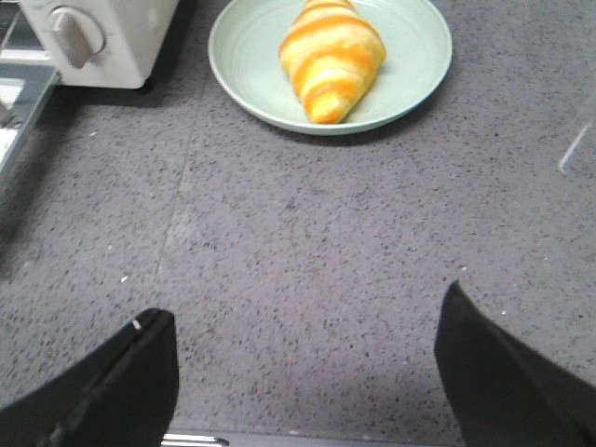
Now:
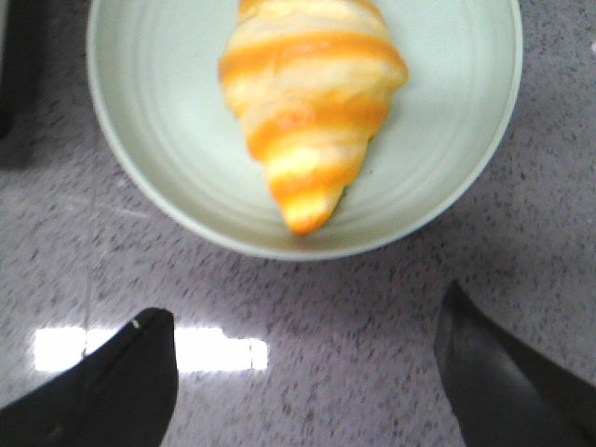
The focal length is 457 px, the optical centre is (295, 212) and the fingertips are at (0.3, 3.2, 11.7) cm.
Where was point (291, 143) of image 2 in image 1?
[318, 68]
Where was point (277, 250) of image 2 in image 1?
[307, 125]
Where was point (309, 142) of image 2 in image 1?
[329, 67]
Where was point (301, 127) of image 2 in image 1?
[324, 58]
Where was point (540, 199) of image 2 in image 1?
[478, 129]
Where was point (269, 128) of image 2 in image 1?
[306, 61]
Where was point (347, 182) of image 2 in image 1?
[351, 100]
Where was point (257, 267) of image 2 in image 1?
[292, 158]
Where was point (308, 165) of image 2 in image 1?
[328, 78]
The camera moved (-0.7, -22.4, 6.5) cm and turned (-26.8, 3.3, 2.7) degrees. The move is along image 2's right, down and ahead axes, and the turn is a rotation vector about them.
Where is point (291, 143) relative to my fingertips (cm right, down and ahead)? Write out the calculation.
In image 1: (318, 68)
Lens distortion: small
Corrected for the turn = (318, 68) rotated by (26.8, -3.3, -2.7) degrees = (279, -234)
Parallax in y = -234 - 143 = -377 px
Pixels from centre = -234 - 212 = -446 px
Depth = (focal length * move down - pixels from centre * move ahead) / parallax = (457 * (-22.4) - (-446) * 6.5) / (-377) = (-10236.8 - (-2899)) / (-377) = -7337.8 / (-377) = 19.5 cm
Right of the camera = (x - centre x) * depth / focal length = (291 - 295) * 19.5 / 457 = -0.2 cm
Down from the camera = (y - centre y) * depth / focal length = (143 - 212) * 19.5 / 457 = -2.9 cm
From the fingertips = (right, down, depth) - fingertips = (-0.2, -2.9, 19.5) - (0.3, 3.2, 11.7) = (-0.5, -6.1, 7.8) cm
Would closing now pinch that exact spot? no
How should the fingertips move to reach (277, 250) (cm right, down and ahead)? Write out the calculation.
In image 1: (307, 125)
Lens distortion: small
Corrected for the turn = (307, 125) rotated by (26.8, -3.3, -2.7) degrees = (269, -140)
Parallax in y = -140 - 250 = -390 px
Pixels from centre = -140 - 212 = -352 px
Depth = (focal length * move down - pixels from centre * move ahead) / parallax = (457 * (-22.4) - (-352) * 6.5) / (-390) = (-10236.8 - (-2288)) / (-390) = -7948.8 / (-390) = 20.4 cm
Right of the camera = (x - centre x) * depth / focal length = (277 - 295) * 20.4 / 457 = -0.8 cm
Down from the camera = (y - centre y) * depth / focal length = (250 - 212) * 20.4 / 457 = 1.7 cm
From the fingertips = (right, down, depth) - fingertips = (-0.8, 1.7, 20.4) - (0.3, 3.2, 11.7) = (-1.1, -1.5, 8.7) cm
Would closing now pinch that exact spot? no
